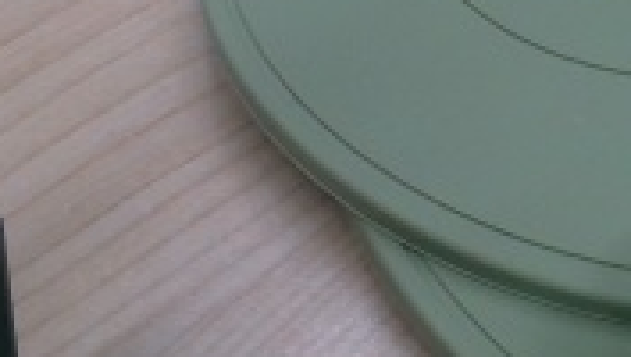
What's the camera's distance to the spot at pixel (x=447, y=26)? Use centimetres. Round it. Return JSON.
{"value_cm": 13}
Checking: how far is the spot at pixel (x=447, y=26) from the spot at pixel (x=201, y=69)? Use centimetres. Round it. Return JSON.
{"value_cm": 5}
Between the spot at pixel (x=201, y=69) and the spot at pixel (x=283, y=273), which is further from where the shot was taken? Return JSON.
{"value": "spot at pixel (x=201, y=69)"}
